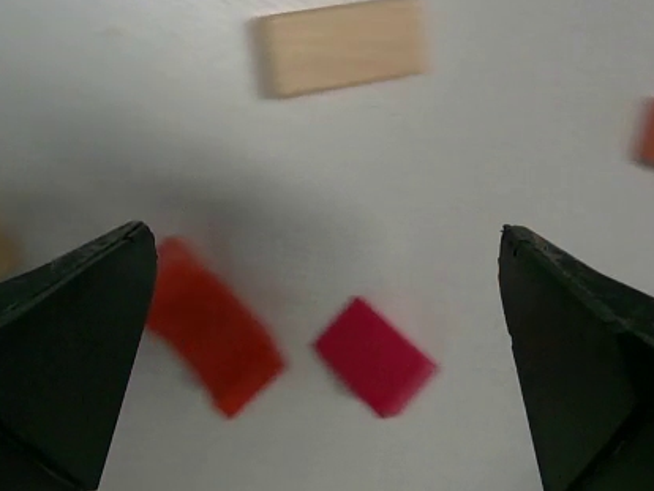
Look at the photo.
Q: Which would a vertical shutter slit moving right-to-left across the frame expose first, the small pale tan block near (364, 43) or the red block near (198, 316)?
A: the small pale tan block
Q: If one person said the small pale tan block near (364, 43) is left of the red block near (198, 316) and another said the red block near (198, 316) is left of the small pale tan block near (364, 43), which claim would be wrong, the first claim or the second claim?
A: the first claim
